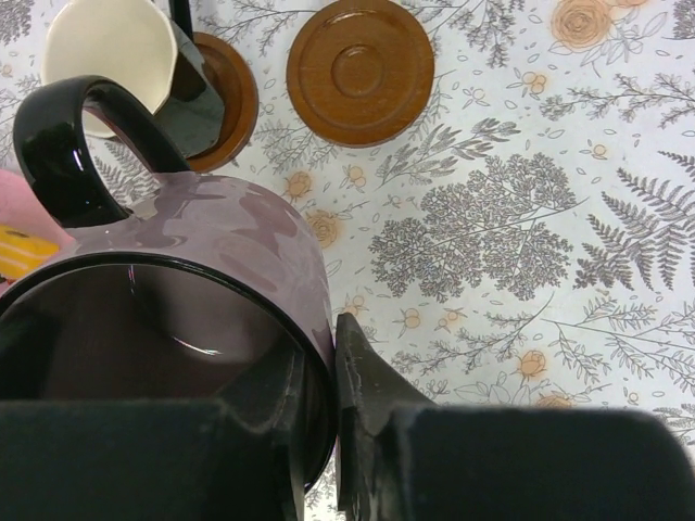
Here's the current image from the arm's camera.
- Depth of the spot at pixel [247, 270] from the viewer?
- Its depth is about 0.106 meters.
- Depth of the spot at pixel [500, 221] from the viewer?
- Its depth is about 0.350 meters.
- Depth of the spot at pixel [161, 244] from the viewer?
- Its depth is about 0.103 meters.
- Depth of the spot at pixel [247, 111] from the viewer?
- Its depth is about 0.358 meters.
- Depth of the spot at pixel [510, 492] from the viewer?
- Its depth is about 0.031 meters.
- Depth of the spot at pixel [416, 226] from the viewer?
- Its depth is about 0.357 meters.
